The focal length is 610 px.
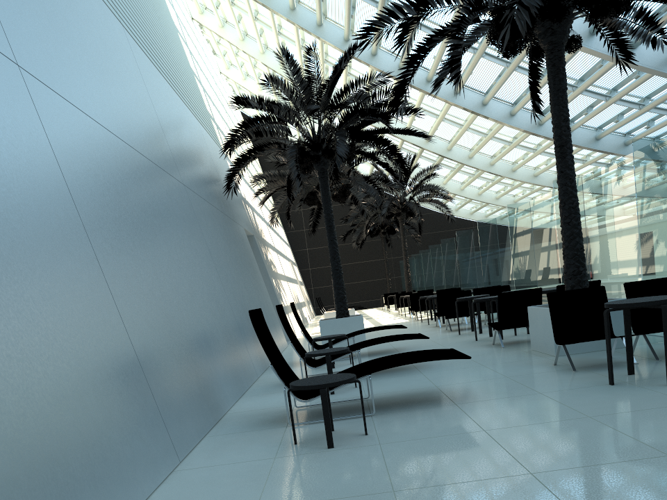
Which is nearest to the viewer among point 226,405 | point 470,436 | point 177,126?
point 470,436

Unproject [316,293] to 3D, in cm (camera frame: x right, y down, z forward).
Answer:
(-109, 276, 3876)

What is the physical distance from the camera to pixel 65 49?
6.43 m

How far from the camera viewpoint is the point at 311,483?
3730mm

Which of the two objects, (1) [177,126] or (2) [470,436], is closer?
(2) [470,436]

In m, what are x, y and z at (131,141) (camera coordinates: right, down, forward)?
(-2.40, -1.26, 7.62)

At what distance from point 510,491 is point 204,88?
62.5 feet

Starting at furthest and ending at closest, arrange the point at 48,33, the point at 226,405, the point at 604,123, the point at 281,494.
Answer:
1. the point at 604,123
2. the point at 226,405
3. the point at 48,33
4. the point at 281,494

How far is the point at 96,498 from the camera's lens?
127 inches

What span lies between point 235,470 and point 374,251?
114ft

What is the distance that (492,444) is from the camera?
4097mm

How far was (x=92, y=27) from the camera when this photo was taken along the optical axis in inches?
314

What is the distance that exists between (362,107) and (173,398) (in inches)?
368

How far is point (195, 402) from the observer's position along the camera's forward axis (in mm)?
5807

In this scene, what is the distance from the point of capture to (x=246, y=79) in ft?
108

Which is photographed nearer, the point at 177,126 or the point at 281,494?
the point at 281,494

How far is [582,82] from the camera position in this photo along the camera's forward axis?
17.5m

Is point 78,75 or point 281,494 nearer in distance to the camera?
point 281,494

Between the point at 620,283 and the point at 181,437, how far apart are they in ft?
24.7

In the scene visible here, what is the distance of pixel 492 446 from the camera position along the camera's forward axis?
13.3 feet

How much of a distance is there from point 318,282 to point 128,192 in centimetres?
3237

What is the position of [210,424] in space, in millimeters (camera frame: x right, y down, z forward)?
(-1262, 1760, 5979)

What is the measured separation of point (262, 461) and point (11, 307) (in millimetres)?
2107
